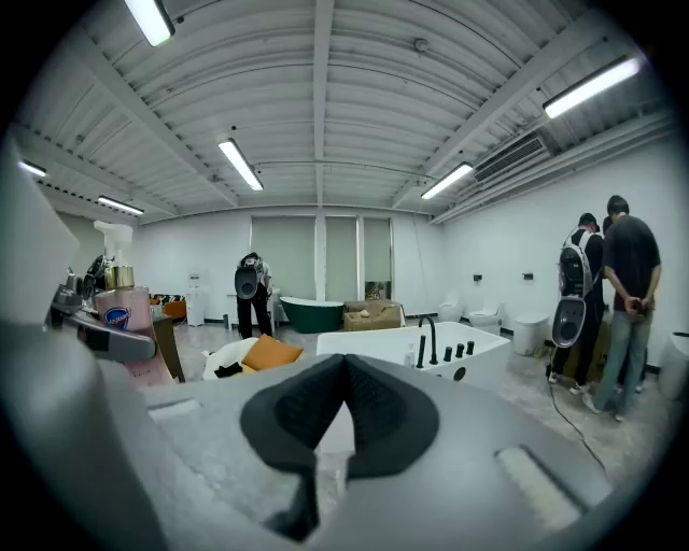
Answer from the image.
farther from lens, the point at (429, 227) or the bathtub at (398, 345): The point at (429, 227)
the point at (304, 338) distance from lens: 2.71 m
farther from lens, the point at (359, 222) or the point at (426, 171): The point at (359, 222)
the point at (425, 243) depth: 3.93 m
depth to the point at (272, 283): 3.53 m
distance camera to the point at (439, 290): 3.93 m
